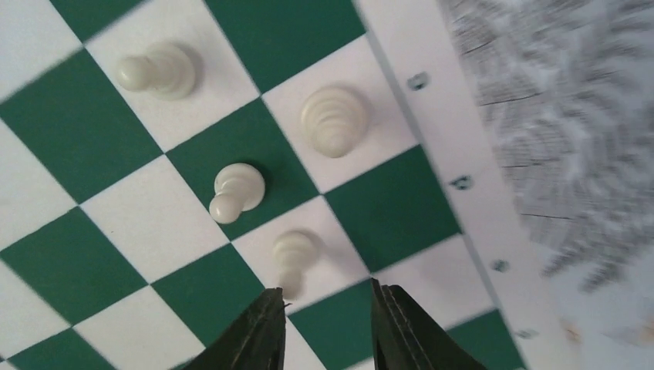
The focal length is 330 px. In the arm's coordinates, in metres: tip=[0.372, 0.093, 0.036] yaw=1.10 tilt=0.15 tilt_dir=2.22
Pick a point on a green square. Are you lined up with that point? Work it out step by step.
Green square: at (389, 206)
Spot straight below the gripper: (331, 259)
Offset right in the picture ~ 0.020 m
Offset up in the picture ~ 0.020 m
Picture right, in the arm's axes = (cos(yaw), sin(yaw)) = (cos(1.10), sin(1.10)) = (0.454, 0.891)
Picture up, in the arm's axes = (-sin(yaw), cos(yaw)) = (-0.891, 0.454)
Move = offset right * picture right + offset up * picture up = 0.020 * (0.454, 0.891) + 0.020 * (-0.891, 0.454) = (-0.009, 0.027) m
Goal = tip + move = (0.372, 0.093) + (-0.009, 0.027) = (0.363, 0.120) m
Distance to move = sqrt((-0.009)**2 + 0.027**2) = 0.028 m
Lined up (within 0.02 m)? 0.028 >= 0.02, so no
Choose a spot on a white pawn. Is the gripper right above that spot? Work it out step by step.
White pawn: at (157, 72)
Spot straight below the gripper: (331, 259)
Offset right in the picture ~ -0.043 m
Offset up in the picture ~ 0.065 m
Picture right, in the arm's axes = (cos(yaw), sin(yaw)) = (cos(1.10), sin(1.10)) = (0.454, 0.891)
Picture up, in the arm's axes = (-sin(yaw), cos(yaw)) = (-0.891, 0.454)
Move = offset right * picture right + offset up * picture up = -0.043 * (0.454, 0.891) + 0.065 * (-0.891, 0.454) = (-0.077, -0.009) m
Goal = tip + move = (0.372, 0.093) + (-0.077, -0.009) = (0.295, 0.084) m
Distance to move = sqrt((-0.077)**2 + (-0.009)**2) = 0.078 m
Lined up (within 0.02 m)? 0.078 >= 0.02, so no
